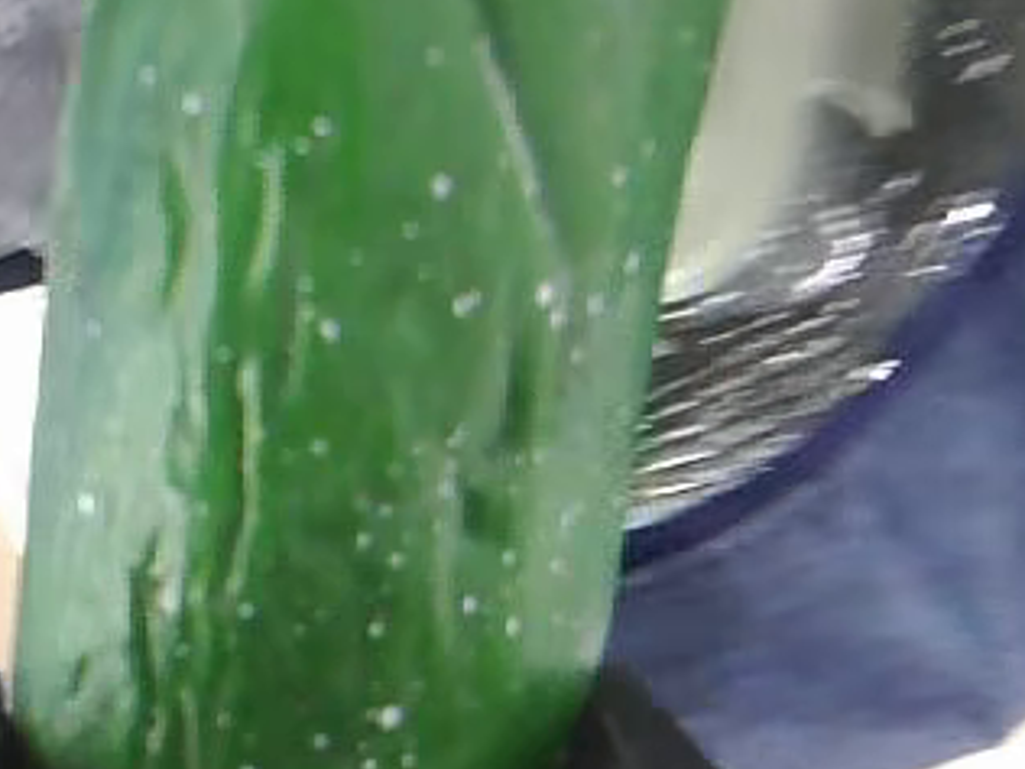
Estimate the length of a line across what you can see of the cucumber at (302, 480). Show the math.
Physical size ~ 3.7 cm
Edge pixels: (39, 435), (618, 535)
Size in pixels = sqrt((618 - 39)**2 + (535 - 435)**2) = 588 px
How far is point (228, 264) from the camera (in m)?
0.088
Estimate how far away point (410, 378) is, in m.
0.090
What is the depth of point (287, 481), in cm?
9.0
